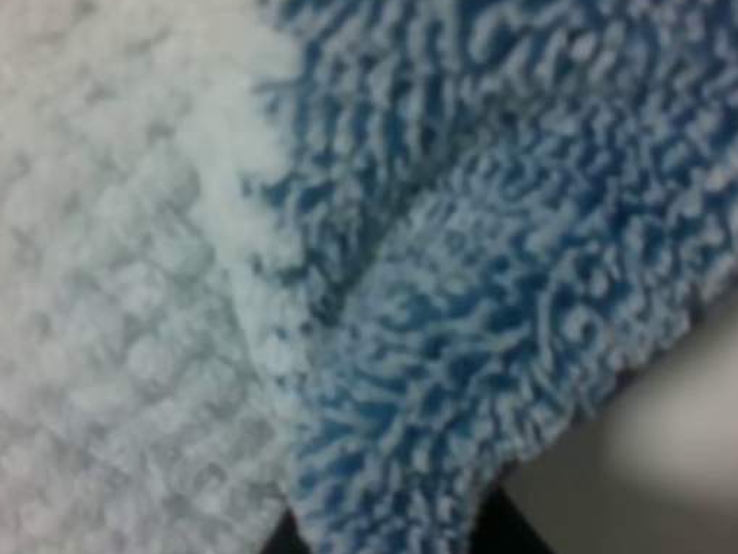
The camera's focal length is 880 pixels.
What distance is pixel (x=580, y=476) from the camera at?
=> Roughly 11.9 cm from the viewpoint.
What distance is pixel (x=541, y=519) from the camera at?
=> Roughly 12.1 cm from the viewpoint.
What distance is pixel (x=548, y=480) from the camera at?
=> Roughly 11.9 cm from the viewpoint.
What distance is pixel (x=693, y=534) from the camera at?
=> Roughly 12.1 cm from the viewpoint.
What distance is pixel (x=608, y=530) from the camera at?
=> Roughly 12.1 cm from the viewpoint.
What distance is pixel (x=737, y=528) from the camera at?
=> Roughly 12.1 cm from the viewpoint.
